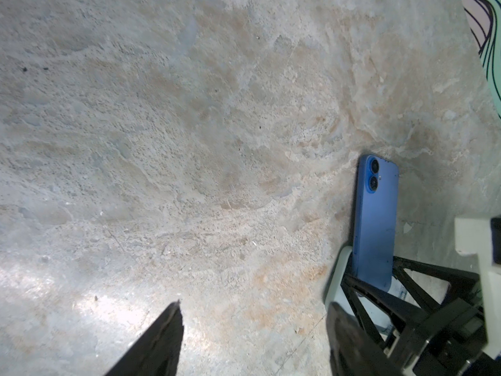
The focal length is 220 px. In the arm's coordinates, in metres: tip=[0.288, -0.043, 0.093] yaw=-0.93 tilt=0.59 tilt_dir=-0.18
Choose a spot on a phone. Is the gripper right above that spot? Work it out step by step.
Phone: at (377, 171)
Spot straight below the gripper: (201, 249)
Gap right in the image ≈ 0.196 m
Gap up in the image ≈ 0.057 m
Image right, in the arm's axes = (cos(yaw), sin(yaw)) = (cos(-0.93), sin(-0.93)) = (0.598, -0.802)
Image up, in the arm's axes = (-sin(yaw), cos(yaw)) = (0.802, 0.598)
Move = gap right · image right + gap up · image up = 0.196 · (0.598, -0.802) + 0.057 · (0.802, 0.598) = (0.163, -0.123) m
New position = tip + move = (0.288, -0.043) + (0.163, -0.123) = (0.451, -0.166) m
Length of the move = √(0.163² + (-0.123)²) = 0.204 m
Lined up (within 0.02 m)? 0.204 ≥ 0.02, so no
